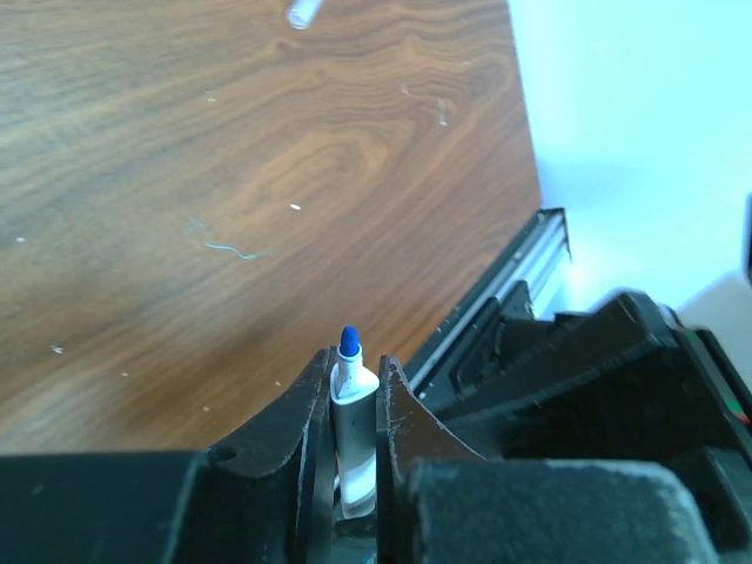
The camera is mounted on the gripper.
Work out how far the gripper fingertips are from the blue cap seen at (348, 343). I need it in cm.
It measures 3.6cm.
